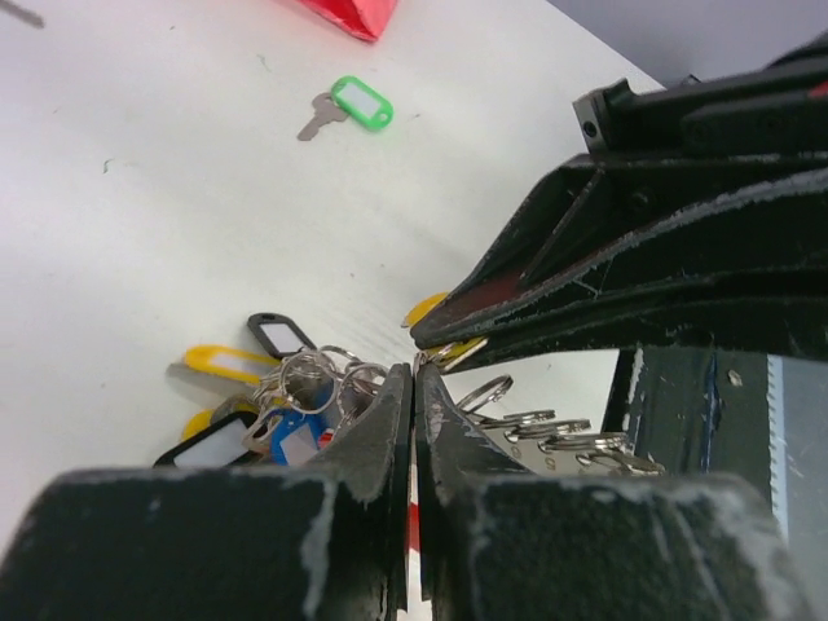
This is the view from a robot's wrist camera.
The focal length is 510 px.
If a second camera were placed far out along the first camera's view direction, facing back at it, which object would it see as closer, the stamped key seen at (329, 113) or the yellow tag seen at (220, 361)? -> The stamped key.
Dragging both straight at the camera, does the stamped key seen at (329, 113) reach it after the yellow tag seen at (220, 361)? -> Yes.
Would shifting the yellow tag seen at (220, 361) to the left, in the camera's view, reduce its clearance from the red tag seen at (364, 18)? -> No.
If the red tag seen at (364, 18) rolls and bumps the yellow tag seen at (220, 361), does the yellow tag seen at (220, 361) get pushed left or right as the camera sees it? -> Left.
